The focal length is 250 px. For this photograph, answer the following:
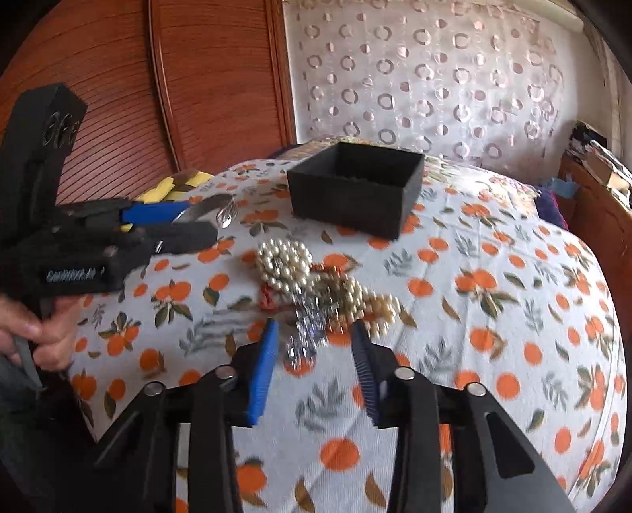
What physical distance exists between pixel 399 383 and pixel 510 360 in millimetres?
129

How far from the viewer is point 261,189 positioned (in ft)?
1.172

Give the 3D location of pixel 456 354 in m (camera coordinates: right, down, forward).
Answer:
(0.097, 0.066, 0.138)

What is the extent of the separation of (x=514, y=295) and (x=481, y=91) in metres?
2.011

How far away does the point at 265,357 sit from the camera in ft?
0.282

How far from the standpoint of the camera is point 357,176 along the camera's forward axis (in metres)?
0.335

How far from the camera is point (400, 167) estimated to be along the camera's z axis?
0.970ft

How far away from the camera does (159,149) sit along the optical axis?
2.372 ft

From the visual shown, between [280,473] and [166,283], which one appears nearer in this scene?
[280,473]

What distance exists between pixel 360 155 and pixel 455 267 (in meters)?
0.203

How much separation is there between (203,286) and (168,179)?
49.2cm

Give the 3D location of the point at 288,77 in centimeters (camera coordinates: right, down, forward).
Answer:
(-25.2, -169.0, 185.3)

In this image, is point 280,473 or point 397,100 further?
point 397,100

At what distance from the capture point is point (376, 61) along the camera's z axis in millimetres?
1483

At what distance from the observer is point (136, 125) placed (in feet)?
1.956

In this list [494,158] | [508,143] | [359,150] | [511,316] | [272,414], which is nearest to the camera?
[272,414]

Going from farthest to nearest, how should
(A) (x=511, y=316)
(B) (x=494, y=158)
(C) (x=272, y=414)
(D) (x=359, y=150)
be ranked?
1. (B) (x=494, y=158)
2. (D) (x=359, y=150)
3. (A) (x=511, y=316)
4. (C) (x=272, y=414)

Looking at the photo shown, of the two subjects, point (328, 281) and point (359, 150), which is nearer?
point (328, 281)

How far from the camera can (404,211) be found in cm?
22.1

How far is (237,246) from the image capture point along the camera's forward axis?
252mm

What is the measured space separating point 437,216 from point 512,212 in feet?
0.452

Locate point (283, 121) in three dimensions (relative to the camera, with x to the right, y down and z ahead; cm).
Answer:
(-19.0, -79.1, 127.1)

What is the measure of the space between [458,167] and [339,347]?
1296 millimetres
